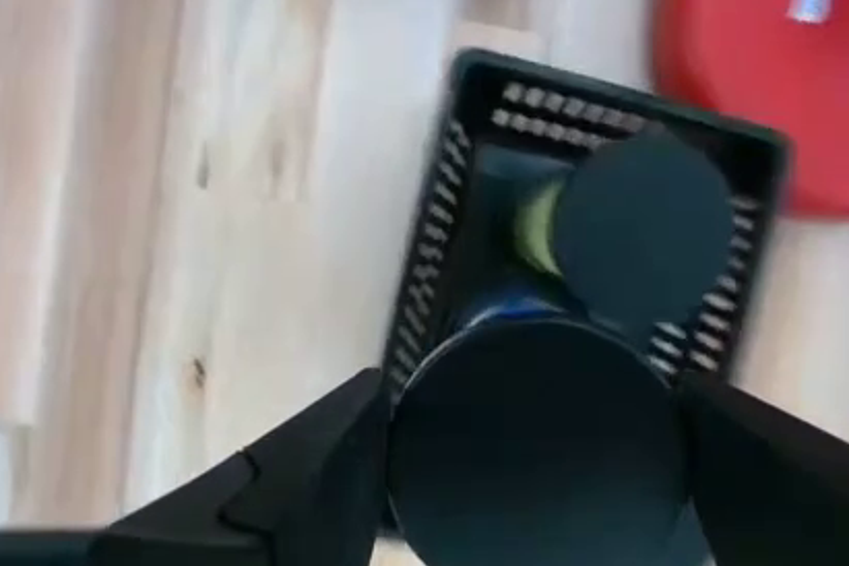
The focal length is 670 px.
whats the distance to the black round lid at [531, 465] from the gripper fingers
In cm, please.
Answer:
roughly 1.5 centimeters
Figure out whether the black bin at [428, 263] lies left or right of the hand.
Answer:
left
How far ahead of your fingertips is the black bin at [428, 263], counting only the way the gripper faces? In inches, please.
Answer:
roughly 4.8 inches
